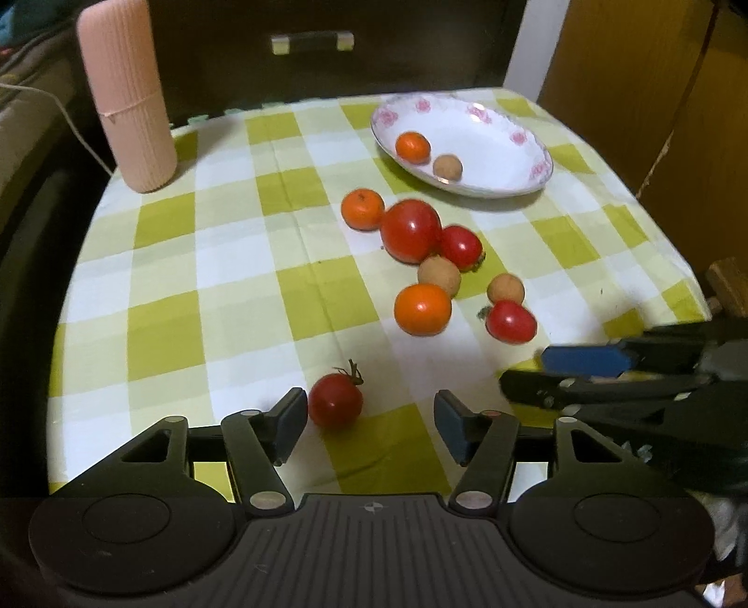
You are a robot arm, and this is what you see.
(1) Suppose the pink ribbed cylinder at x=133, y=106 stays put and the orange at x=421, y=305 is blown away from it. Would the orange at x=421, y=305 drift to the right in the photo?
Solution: yes
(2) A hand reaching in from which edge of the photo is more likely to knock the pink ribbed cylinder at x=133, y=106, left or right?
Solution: left
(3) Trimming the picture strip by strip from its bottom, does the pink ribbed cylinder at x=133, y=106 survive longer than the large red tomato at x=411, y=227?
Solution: yes
